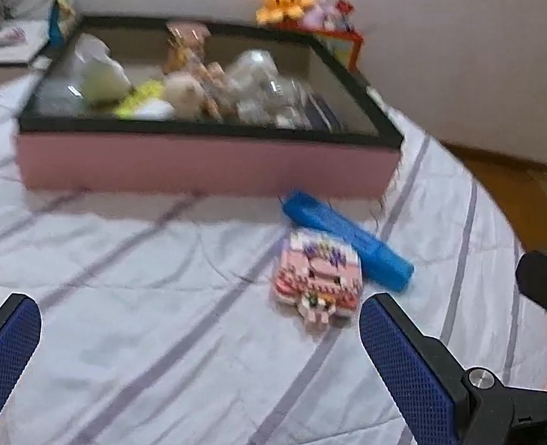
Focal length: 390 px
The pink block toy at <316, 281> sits 8.4 inches from the camera.
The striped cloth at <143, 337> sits 7.1 inches from the camera.
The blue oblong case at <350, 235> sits 10.1 inches from the camera.
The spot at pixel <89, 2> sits 44.6 inches from the camera.
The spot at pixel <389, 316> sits 4.0 inches from the camera.
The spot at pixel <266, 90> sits 13.2 inches from the camera.
